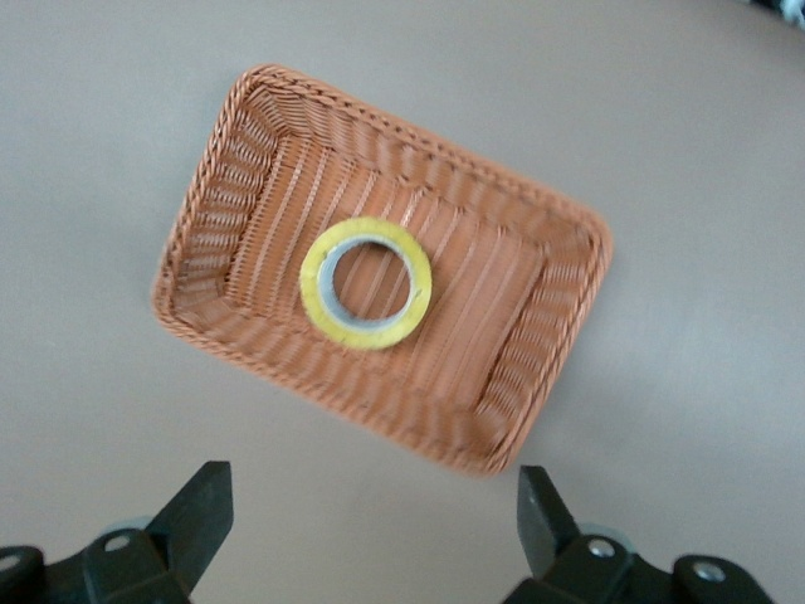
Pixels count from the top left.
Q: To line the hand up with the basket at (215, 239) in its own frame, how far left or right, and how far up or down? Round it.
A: It's 6 in left and 4 in up in the gripper's frame.
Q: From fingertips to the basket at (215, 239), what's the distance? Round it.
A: Around 14 in, I'd say.
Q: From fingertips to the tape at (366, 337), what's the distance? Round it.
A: Around 10 in, I'd say.
